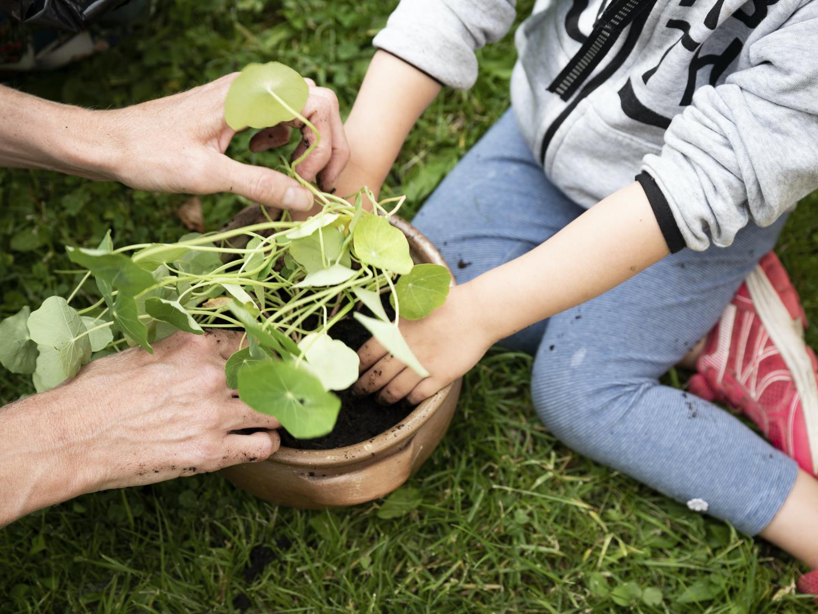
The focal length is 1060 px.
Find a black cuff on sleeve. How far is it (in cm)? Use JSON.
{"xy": [661, 212], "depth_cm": 71.5}
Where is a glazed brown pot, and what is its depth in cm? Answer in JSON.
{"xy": [361, 457], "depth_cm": 71.8}
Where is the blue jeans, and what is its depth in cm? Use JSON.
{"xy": [618, 341], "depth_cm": 88.0}
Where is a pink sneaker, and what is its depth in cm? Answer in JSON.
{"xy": [772, 370], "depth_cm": 93.1}
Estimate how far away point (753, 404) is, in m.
0.935
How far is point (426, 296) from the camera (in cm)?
69.6
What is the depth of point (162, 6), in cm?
111.4
